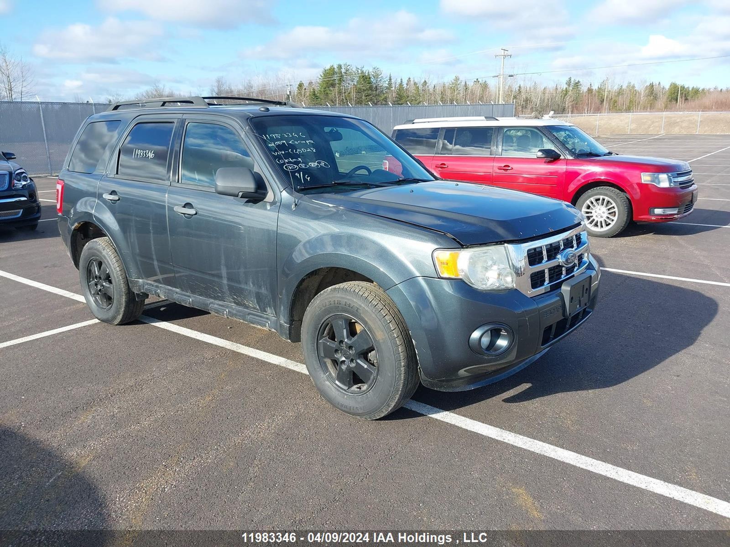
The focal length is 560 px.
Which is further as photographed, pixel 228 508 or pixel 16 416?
pixel 16 416

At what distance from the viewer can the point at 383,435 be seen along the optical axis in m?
3.31

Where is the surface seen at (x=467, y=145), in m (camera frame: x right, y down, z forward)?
(1.82, -2.30, 9.92)

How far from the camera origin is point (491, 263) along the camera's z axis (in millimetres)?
3059

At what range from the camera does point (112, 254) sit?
4883 millimetres

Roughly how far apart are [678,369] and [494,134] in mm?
6390

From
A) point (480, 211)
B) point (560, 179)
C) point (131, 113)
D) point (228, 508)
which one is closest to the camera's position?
point (228, 508)

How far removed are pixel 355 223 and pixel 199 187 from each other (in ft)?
4.93

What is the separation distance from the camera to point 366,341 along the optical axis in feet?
10.7

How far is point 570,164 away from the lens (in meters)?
9.10

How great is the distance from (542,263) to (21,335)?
453 cm

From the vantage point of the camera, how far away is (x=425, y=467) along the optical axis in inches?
118

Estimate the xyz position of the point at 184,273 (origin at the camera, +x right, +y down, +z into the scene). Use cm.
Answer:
(-140, 0, 432)

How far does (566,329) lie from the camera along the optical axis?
346 cm

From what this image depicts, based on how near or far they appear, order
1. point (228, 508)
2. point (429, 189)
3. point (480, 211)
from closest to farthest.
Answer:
point (228, 508) < point (480, 211) < point (429, 189)

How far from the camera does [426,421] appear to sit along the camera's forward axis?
3.46m

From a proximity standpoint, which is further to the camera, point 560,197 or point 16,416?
point 560,197

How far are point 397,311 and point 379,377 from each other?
16.5 inches

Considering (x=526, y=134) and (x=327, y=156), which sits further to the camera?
(x=526, y=134)

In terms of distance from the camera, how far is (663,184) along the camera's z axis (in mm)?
8555

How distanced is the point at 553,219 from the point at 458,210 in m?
0.63

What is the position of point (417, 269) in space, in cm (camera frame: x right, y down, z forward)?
(28, -2, 301)

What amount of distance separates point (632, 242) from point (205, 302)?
22.8 feet
